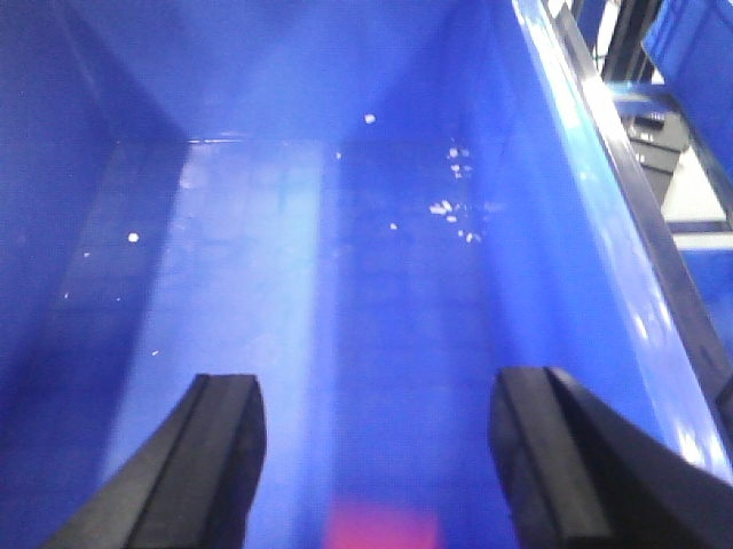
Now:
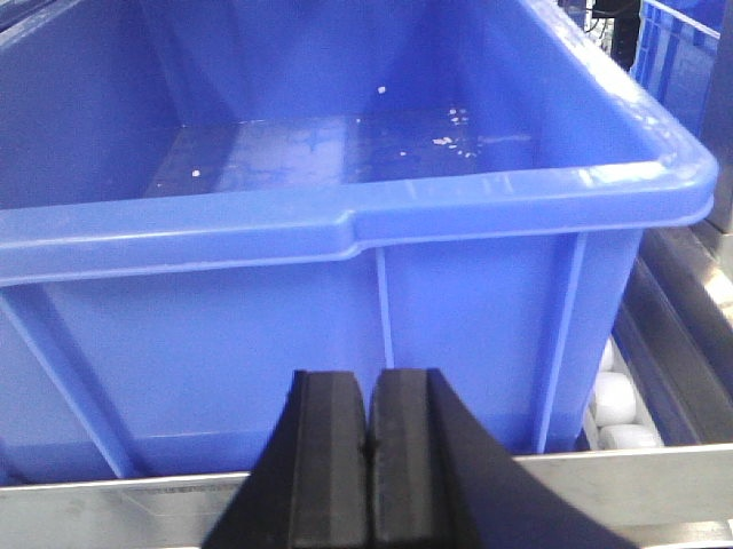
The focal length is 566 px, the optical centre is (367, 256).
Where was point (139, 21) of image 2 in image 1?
[48, 26]
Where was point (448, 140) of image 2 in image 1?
[447, 206]
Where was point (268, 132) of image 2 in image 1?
[226, 164]
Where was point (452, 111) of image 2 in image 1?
[453, 152]
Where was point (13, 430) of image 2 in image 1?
out of view
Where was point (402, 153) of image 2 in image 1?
[392, 226]
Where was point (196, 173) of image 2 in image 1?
[133, 237]
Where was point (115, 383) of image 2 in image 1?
out of view
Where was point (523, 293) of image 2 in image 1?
out of view
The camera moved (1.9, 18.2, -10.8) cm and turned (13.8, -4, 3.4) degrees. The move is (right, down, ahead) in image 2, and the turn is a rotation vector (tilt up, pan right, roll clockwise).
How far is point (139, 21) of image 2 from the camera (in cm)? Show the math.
In image 1: (48, 26)
Lens distortion: small
Without the rotation = (48, 26) rotated by (-13.8, 4, -3.4) degrees = (107, 194)
Shift in y = 194 − 21 = 173 px
Pixels from centre = 194 − 256 = -62 px
Depth = (focal length × move down − pixels from centre × move ahead) / shift = (566 × 18.2 − (-62) × (-10.8)) / 173 = (10301.2 − 669.6) / 173 = 9631.6 / 173 = 55.7 cm
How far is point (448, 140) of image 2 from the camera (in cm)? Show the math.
In image 1: (447, 206)
Lens distortion: small
Without the rotation = (447, 206) rotated by (-13.8, 4, -3.4) degrees = (490, 337)
Shift in y = 337 − 140 = 197 px
Pixels from centre = 337 − 256 = 81 px
Depth = (focal length × move down − pixels from centre × move ahead) / shift = (566 × 18.2 − 81 × (-10.8)) / 197 = (10301.2 − (-874.8)) / 197 = 11176 / 197 = 56.7 cm
